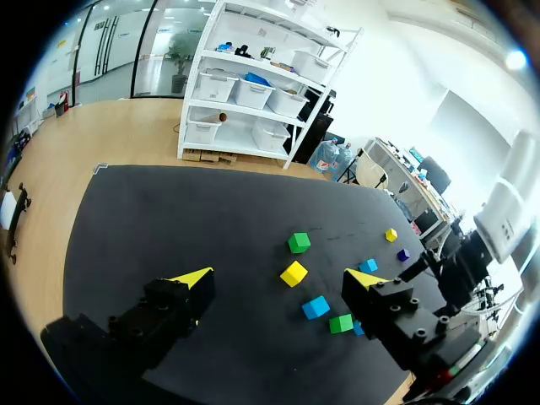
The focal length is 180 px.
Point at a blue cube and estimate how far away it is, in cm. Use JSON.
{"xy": [317, 307], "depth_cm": 25.1}
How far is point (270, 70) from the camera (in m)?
1.065
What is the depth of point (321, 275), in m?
0.333
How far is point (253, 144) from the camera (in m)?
1.681
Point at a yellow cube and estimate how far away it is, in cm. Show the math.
Position in the image: (295, 273)
Edge pixels: (286, 282), (302, 265)
Apparent span = √((302 − 286)² + (282 − 265)²) = 23 px
Physical span ≈ 3.9 cm
Depth = focal length × physical span ÷ apparent span = 180 × 3.9 ÷ 23 = 30.5 cm
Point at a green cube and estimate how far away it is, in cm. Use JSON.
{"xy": [340, 324], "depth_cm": 23.9}
